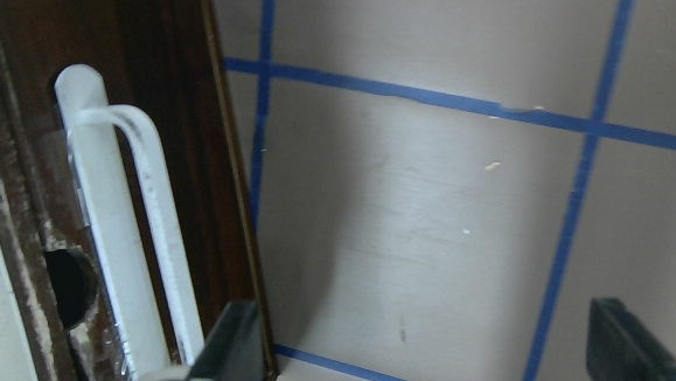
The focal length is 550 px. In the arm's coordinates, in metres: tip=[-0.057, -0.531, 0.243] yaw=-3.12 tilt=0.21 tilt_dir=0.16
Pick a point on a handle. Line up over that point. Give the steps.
Handle: pixel (89, 117)
Going straight down, the gripper lands at: (476, 156)
Error right in the image ≈ -0.172 m
Error up in the image ≈ 0.047 m
Image right, in the arm's axes = (cos(yaw), sin(yaw)) = (cos(-3.12), sin(-3.12)) = (-1.000, -0.022)
Image up, in the arm's axes = (-sin(yaw), cos(yaw)) = (0.022, -1.000)
Move = error right × image right + error up × image up = -0.172 × (-1.000, -0.022) + 0.047 × (0.022, -1.000) = (0.173, -0.043) m
New position = tip + move = (-0.057, -0.531) + (0.173, -0.043) = (0.116, -0.574) m
Distance to move = √(0.173² + (-0.043)²) = 0.178 m
Lined up already (within 0.02 m)? 0.178 ≥ 0.02, so no
